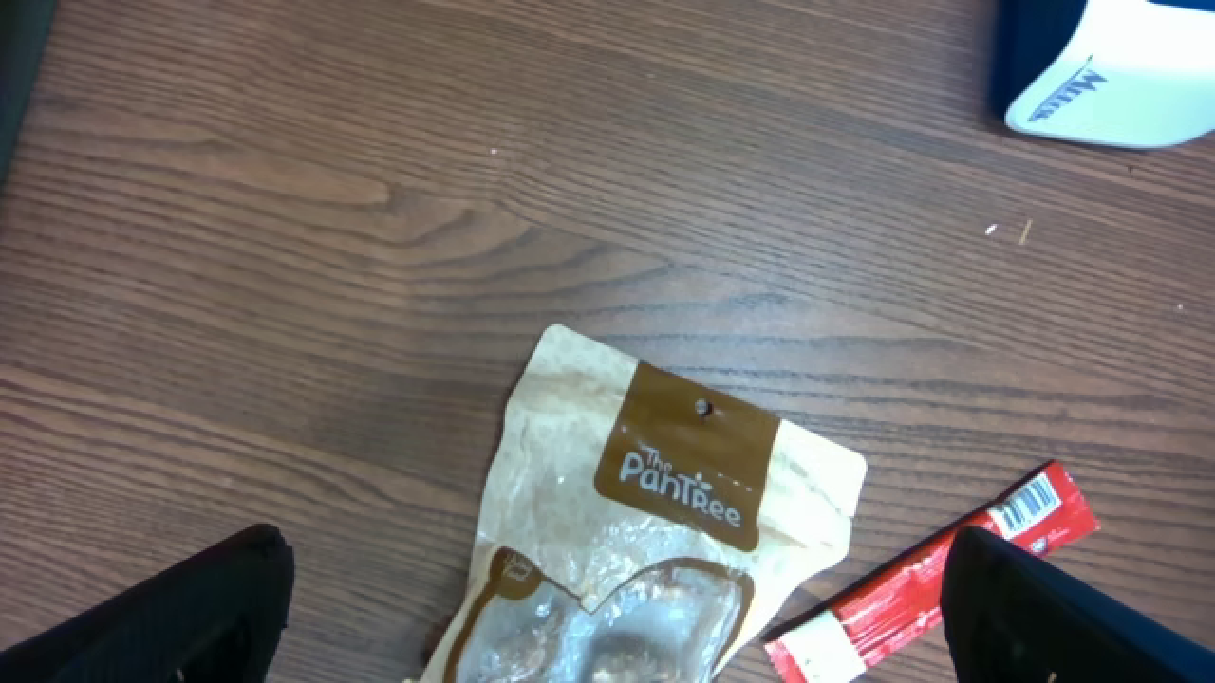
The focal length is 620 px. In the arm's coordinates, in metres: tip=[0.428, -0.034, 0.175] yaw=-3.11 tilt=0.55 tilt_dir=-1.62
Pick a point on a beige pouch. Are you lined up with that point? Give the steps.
Beige pouch: pixel (669, 503)
Spot straight below the gripper: (589, 461)
Error right in the picture ≈ 0.031 m
Error up in the picture ≈ -0.017 m
Picture right, in the arm's axes = (cos(yaw), sin(yaw)) = (cos(-3.11), sin(-3.11)) = (-1.000, -0.032)
Picture up, in the arm's axes = (-sin(yaw), cos(yaw)) = (0.032, -1.000)
Move = error right × picture right + error up × picture up = 0.031 × (-1.000, -0.032) + (-0.017) × (0.032, -1.000) = (-0.032, 0.016) m
New position = tip + move = (0.428, -0.034) + (-0.032, 0.016) = (0.396, -0.018) m
Length of the move = √((-0.032)² + 0.016²) = 0.036 m
Lined up (within 0.02 m)? 0.036 ≥ 0.02, so no
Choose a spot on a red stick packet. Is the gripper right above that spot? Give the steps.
Red stick packet: pixel (879, 615)
Spot straight below the gripper: (589, 461)
Error right in the picture ≈ 0.127 m
Error up in the picture ≈ -0.069 m
Picture right, in the arm's axes = (cos(yaw), sin(yaw)) = (cos(-3.11), sin(-3.11)) = (-1.000, -0.032)
Picture up, in the arm's axes = (-sin(yaw), cos(yaw)) = (0.032, -1.000)
Move = error right × picture right + error up × picture up = 0.127 × (-1.000, -0.032) + (-0.069) × (0.032, -1.000) = (-0.129, 0.065) m
New position = tip + move = (0.428, -0.034) + (-0.129, 0.065) = (0.299, 0.031) m
Length of the move = √((-0.129)² + 0.065²) = 0.144 m
Lined up (within 0.02 m)? 0.144 ≥ 0.02, so no
